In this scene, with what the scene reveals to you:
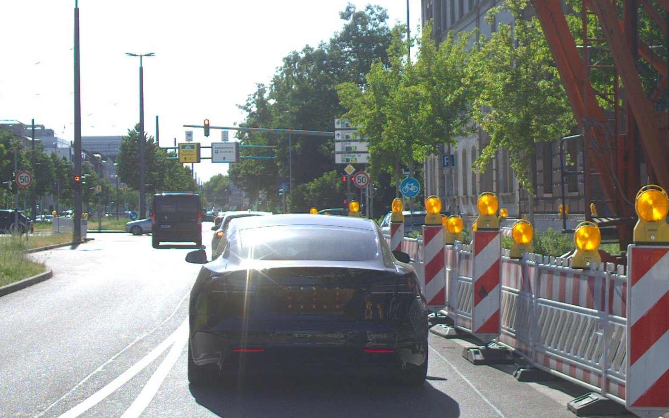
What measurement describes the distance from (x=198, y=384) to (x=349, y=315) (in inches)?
56.5

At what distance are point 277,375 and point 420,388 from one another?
4.54 ft

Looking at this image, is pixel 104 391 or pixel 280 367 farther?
pixel 104 391

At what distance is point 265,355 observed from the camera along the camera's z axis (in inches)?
436

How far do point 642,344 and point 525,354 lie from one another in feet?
16.7

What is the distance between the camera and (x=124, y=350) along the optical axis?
50.3 ft

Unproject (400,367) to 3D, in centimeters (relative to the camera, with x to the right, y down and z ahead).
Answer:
(50, 119, 1118)

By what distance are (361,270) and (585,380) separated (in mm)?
2037

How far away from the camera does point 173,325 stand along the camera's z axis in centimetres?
1849

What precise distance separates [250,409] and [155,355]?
4.06 metres

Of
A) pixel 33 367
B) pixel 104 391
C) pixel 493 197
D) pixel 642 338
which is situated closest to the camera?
pixel 642 338

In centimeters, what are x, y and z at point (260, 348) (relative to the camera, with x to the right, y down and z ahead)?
(-56, 104, 1105)

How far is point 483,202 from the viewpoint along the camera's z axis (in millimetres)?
61909

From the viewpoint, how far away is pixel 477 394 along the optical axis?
39.8ft

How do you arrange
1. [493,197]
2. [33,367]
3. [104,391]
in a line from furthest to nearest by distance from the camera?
[493,197] → [33,367] → [104,391]

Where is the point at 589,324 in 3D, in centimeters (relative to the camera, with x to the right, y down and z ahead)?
(202, 92, 1171)

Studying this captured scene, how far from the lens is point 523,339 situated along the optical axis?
14443 millimetres

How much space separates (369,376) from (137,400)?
71.6 inches

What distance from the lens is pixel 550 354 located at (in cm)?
1290

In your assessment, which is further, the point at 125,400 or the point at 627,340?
the point at 125,400

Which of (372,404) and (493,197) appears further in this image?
(493,197)

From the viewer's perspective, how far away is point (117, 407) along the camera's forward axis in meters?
11.0

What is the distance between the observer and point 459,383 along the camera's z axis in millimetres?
12843
